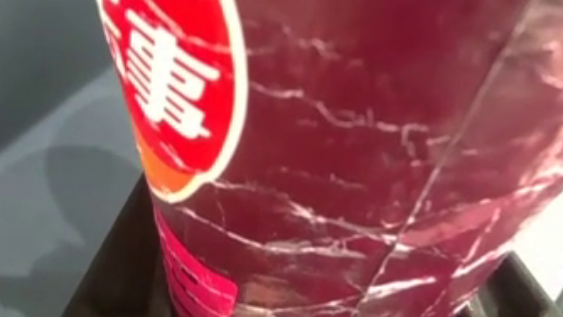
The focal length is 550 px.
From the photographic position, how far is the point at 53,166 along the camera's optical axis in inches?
9.16

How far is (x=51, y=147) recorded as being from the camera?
23.8 cm

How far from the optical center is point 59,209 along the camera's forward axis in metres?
0.222

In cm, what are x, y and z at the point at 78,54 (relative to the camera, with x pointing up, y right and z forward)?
(5.2, -10.1, 27.0)

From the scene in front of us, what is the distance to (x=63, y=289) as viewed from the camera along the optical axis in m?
0.204

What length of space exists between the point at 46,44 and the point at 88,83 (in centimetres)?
3.4

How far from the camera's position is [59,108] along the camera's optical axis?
0.250 m

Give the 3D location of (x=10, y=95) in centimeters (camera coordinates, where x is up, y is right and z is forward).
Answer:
(2.9, -12.6, 25.0)

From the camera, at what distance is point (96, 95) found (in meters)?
0.258

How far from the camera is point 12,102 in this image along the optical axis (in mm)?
248

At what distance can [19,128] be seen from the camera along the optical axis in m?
0.240

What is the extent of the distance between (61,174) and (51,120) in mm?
30

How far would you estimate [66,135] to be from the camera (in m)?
0.243

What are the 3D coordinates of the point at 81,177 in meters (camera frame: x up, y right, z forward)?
(-0.008, -0.086, 0.232)

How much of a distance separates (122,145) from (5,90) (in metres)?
0.063
